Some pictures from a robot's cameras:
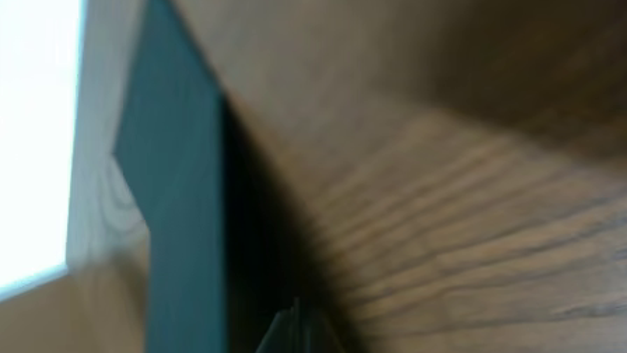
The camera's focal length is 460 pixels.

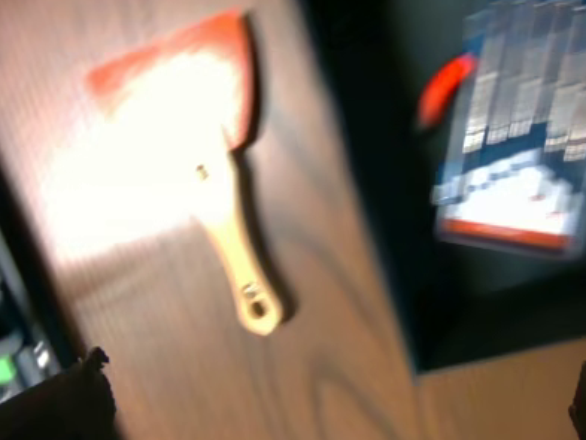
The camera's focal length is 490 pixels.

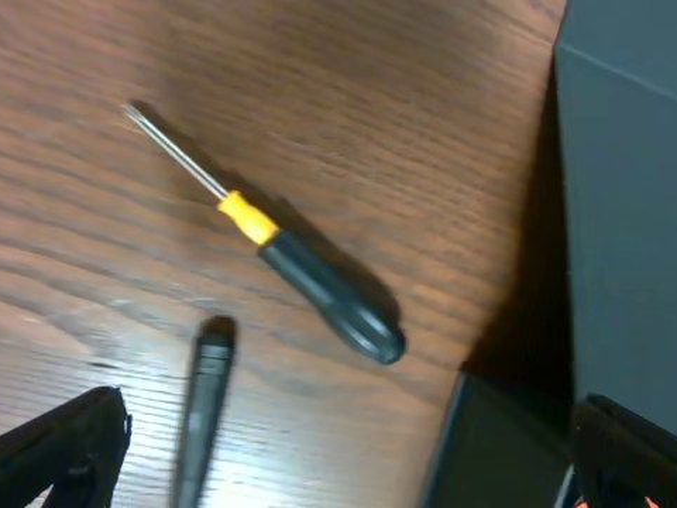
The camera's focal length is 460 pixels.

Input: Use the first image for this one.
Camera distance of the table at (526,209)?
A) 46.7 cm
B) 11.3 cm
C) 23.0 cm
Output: B
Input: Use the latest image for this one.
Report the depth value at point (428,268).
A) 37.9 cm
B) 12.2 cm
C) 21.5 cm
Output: C
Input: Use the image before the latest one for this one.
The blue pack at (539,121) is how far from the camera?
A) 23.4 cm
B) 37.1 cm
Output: A
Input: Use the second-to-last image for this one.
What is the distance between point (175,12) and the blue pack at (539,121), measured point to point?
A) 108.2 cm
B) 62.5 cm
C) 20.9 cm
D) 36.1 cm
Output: C
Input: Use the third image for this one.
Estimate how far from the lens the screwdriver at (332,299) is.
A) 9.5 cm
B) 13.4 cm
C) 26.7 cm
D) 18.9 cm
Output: D
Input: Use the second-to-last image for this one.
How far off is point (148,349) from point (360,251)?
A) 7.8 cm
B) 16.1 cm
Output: B
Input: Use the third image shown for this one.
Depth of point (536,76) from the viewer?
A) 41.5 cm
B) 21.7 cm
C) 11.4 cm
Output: B
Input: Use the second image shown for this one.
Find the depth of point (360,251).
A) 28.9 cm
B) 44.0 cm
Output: A
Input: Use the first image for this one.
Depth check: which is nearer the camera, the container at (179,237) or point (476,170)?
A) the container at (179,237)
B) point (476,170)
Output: B
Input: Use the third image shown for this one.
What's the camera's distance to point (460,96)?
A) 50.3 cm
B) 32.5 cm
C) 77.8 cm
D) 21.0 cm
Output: D
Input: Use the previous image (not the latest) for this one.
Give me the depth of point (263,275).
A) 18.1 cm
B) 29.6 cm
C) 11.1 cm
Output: B
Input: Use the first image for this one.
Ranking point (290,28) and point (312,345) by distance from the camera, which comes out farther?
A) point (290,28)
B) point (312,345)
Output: A
